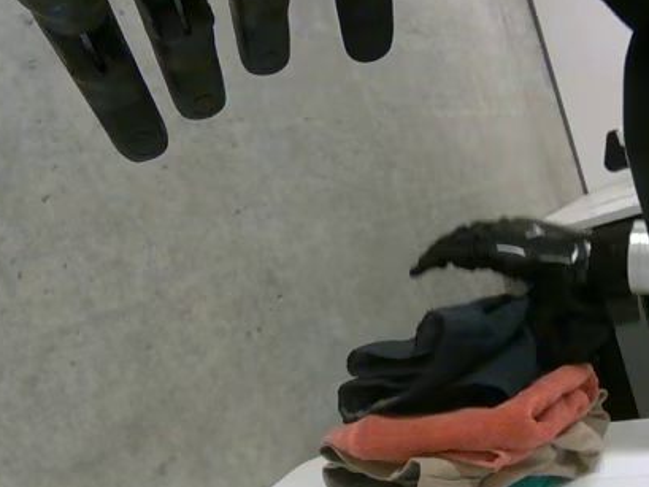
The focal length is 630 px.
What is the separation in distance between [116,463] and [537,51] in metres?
2.37

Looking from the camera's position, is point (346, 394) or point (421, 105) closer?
point (346, 394)

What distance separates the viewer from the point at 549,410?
0.50 metres

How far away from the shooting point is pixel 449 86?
67.86 inches

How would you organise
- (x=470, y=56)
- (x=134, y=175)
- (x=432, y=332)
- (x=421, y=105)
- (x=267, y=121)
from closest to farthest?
(x=432, y=332) → (x=134, y=175) → (x=267, y=121) → (x=421, y=105) → (x=470, y=56)

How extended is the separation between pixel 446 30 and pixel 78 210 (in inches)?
52.99

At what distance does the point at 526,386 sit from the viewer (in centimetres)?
51.7

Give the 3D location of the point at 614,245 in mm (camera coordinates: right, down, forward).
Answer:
(249, 1, 516)

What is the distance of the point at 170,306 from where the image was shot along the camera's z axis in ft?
2.68

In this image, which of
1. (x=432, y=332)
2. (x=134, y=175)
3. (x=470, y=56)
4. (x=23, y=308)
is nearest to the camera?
(x=432, y=332)

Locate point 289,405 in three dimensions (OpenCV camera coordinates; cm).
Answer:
(-5.2, 24.4, 93.1)

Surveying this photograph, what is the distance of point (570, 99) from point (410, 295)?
1.65m

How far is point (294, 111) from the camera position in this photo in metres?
1.14

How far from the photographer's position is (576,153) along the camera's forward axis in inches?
100.32

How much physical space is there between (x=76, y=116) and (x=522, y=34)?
6.826 ft

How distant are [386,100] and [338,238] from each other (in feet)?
1.40

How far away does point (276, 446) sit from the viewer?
88.9 centimetres

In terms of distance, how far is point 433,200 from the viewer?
1473 millimetres

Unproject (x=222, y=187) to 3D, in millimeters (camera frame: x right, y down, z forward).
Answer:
(-148, -80, 950)

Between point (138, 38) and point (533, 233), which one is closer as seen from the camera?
point (533, 233)

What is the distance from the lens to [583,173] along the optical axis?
2.55 m

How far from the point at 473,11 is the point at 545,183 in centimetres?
63.4

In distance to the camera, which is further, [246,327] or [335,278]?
[335,278]
